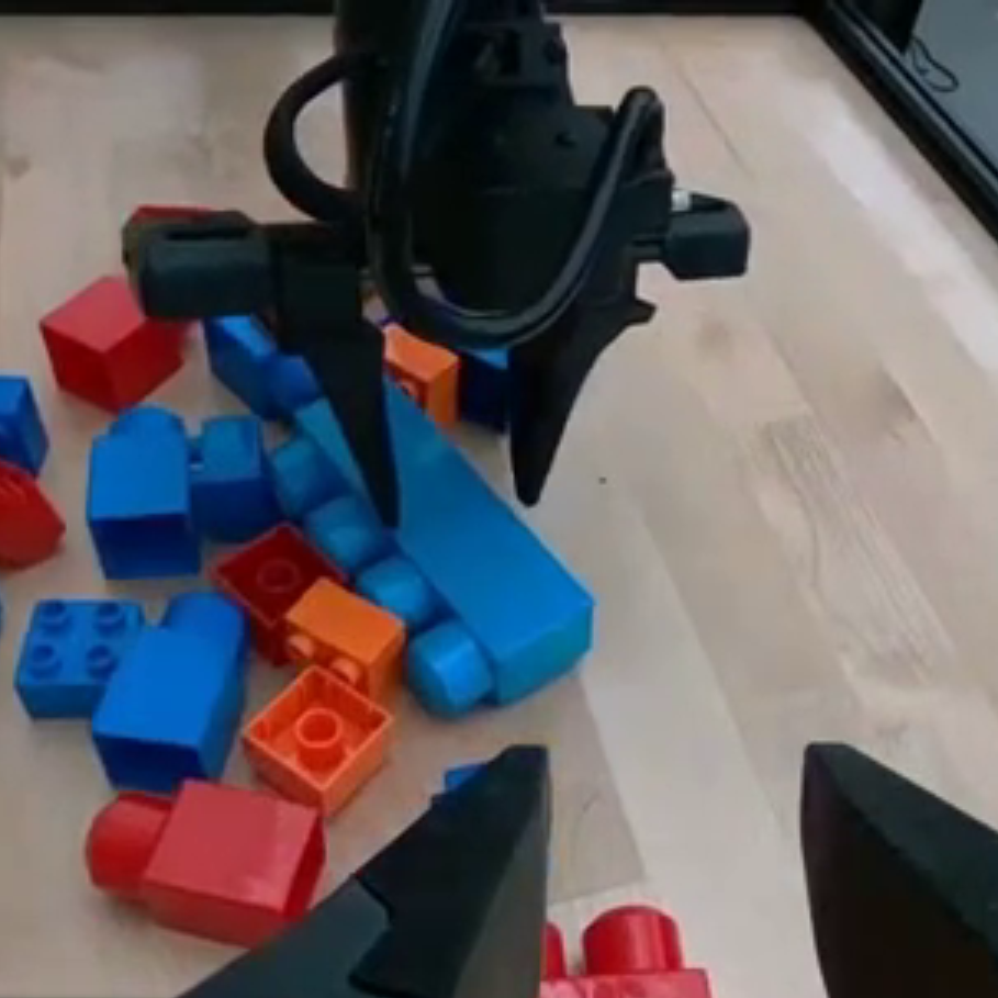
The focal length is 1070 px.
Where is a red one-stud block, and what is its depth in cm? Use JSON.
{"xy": [212, 851], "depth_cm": 27.8}
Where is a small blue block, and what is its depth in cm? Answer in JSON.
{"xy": [80, 630], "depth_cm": 32.7}
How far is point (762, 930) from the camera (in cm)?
31.4
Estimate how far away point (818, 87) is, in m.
0.66
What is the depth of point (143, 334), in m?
0.40
